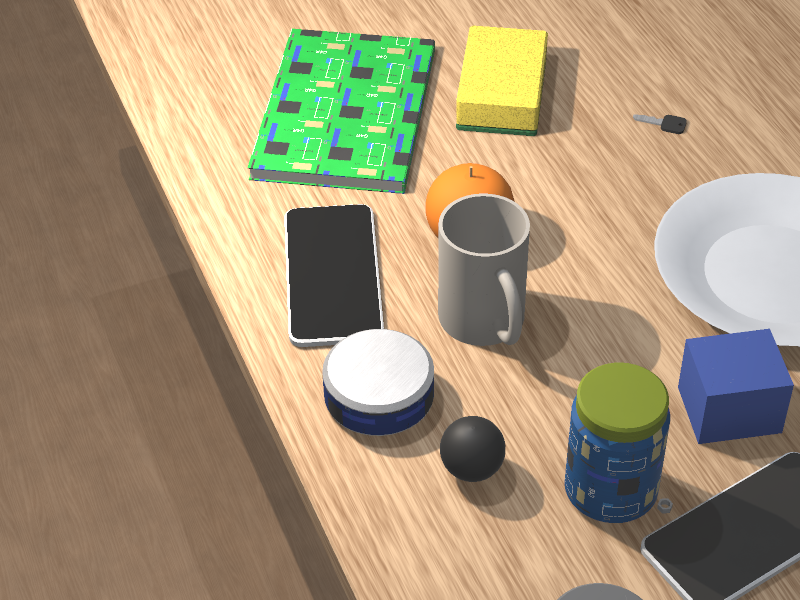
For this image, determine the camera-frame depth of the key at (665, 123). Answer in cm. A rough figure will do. 147cm
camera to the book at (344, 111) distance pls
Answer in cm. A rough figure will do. 147cm
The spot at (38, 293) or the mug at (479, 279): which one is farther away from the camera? the spot at (38, 293)
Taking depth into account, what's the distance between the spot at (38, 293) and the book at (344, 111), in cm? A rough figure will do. 107cm
